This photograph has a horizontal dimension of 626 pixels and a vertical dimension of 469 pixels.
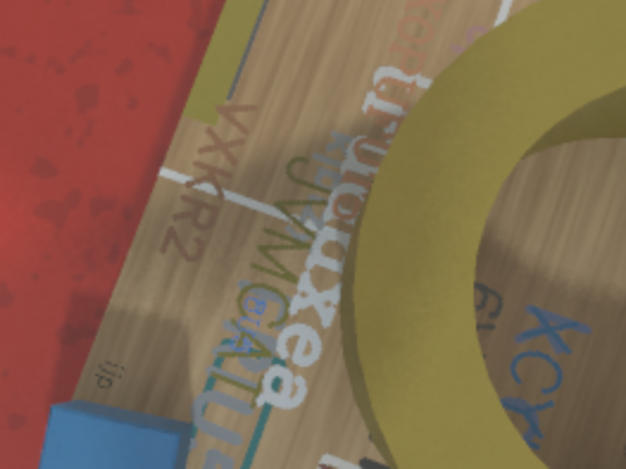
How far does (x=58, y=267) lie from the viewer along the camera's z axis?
0.700ft

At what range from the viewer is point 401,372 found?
16.3 centimetres

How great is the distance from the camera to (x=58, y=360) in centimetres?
21.1

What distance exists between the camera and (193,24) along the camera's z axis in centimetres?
22.1

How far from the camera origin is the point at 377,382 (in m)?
0.162

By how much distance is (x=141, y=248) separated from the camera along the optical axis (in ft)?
0.696
